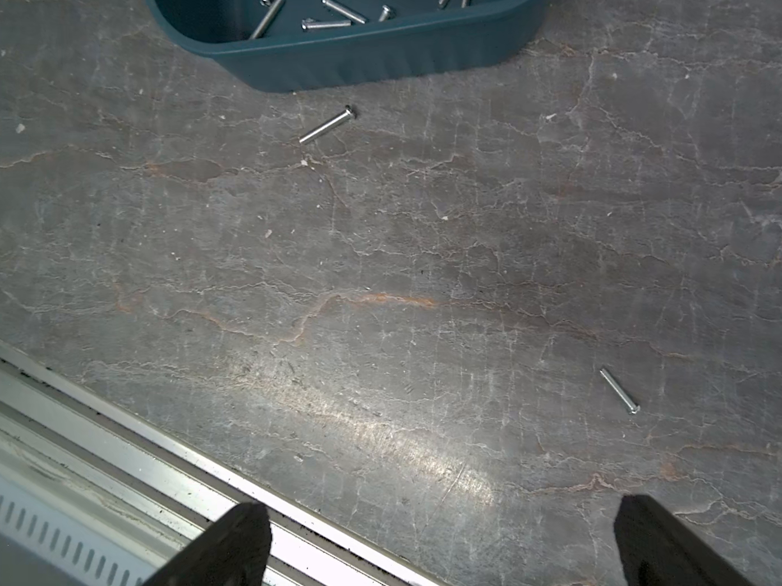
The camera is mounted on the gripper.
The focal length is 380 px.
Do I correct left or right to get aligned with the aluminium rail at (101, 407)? left
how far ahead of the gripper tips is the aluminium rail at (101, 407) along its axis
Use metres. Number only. 0.166
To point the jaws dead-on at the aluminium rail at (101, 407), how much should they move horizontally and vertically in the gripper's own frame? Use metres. 0.266 left, 0.101 down
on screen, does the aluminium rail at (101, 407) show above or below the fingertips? above
